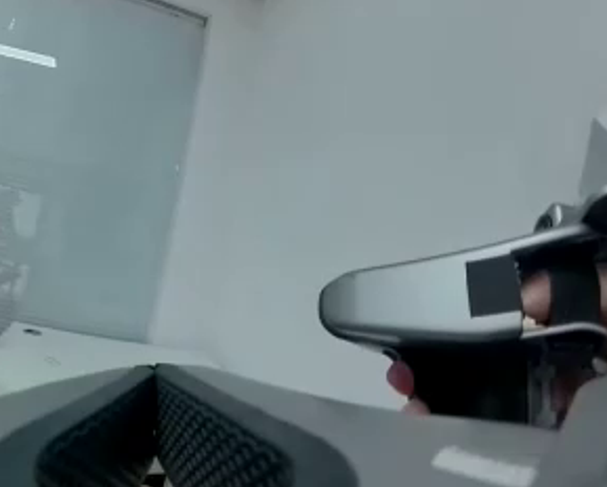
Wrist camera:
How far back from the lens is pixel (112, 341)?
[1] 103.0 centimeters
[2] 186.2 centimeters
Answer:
[1]
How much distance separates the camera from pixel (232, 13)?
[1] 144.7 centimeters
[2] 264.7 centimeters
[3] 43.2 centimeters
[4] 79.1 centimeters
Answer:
[1]
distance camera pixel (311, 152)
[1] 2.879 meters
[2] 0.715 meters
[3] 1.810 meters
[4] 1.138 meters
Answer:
[4]
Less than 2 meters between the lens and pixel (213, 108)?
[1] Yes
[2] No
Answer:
[1]
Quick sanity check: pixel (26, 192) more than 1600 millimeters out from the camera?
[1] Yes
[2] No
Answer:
[2]
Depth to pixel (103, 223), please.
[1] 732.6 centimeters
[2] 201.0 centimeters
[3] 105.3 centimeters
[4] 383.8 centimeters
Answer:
[3]
